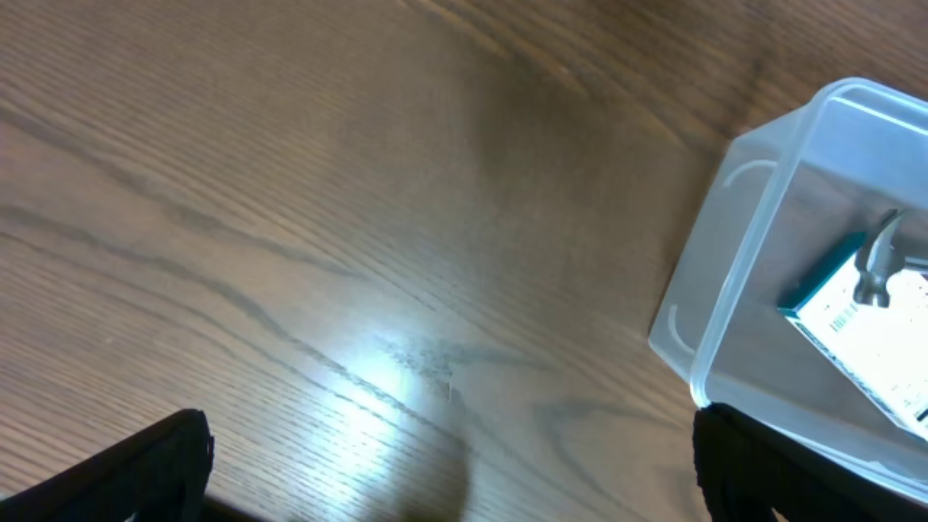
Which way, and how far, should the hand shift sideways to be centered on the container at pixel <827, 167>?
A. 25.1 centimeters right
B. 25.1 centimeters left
A.
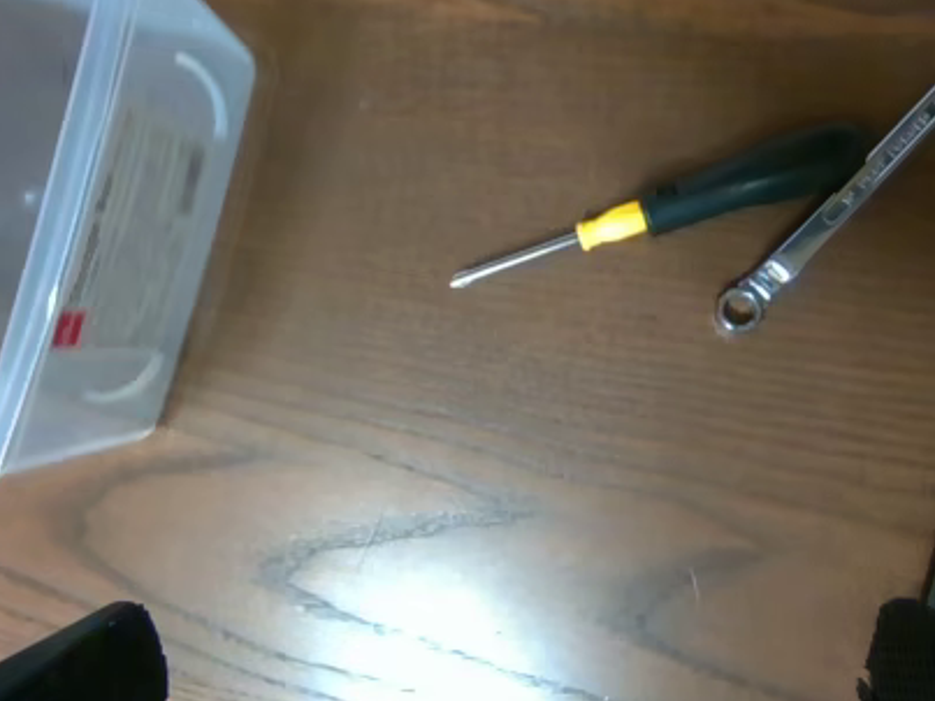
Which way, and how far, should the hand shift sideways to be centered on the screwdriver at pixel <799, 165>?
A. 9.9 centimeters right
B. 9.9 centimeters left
A.
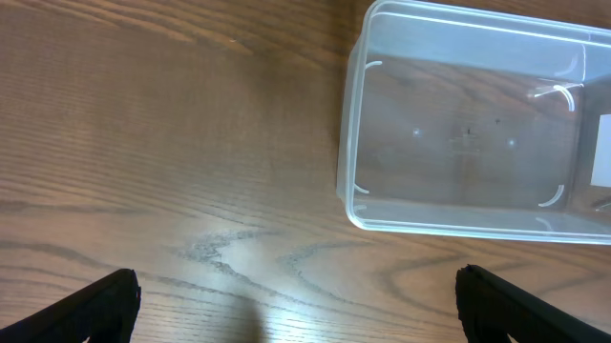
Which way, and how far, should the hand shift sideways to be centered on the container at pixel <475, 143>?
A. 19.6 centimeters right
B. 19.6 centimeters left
A.
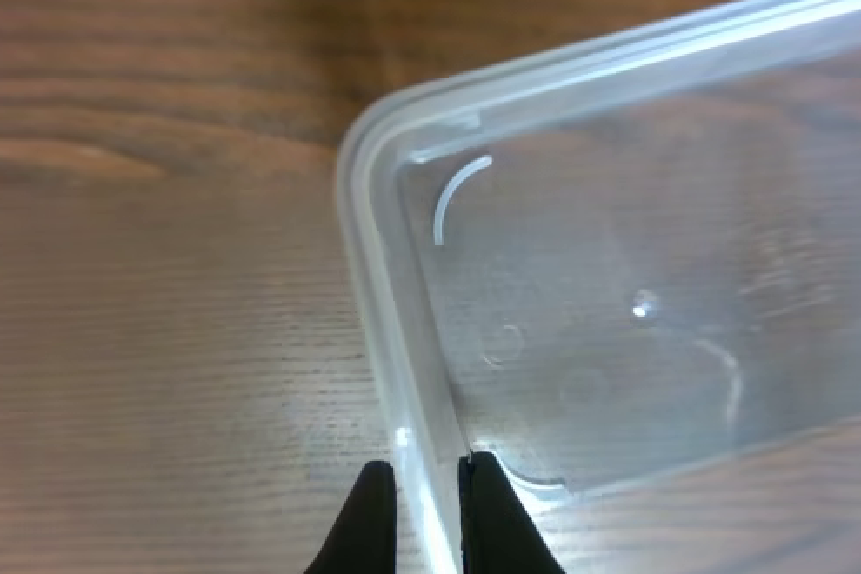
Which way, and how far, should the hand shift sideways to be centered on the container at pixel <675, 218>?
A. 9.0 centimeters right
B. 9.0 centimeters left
A.
